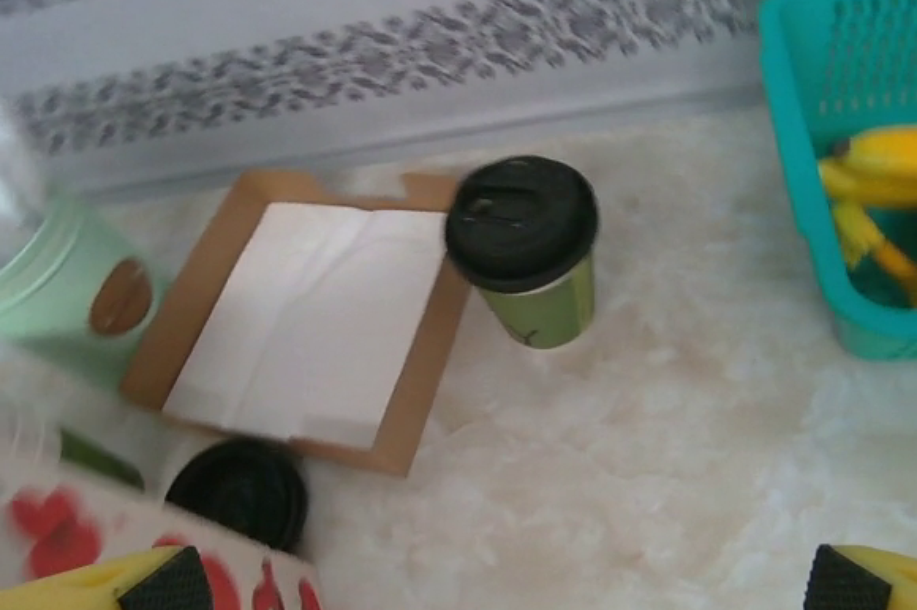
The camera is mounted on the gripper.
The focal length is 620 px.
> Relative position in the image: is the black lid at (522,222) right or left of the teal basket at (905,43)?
left
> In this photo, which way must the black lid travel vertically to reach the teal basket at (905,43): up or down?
up
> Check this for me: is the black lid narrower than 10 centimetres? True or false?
true
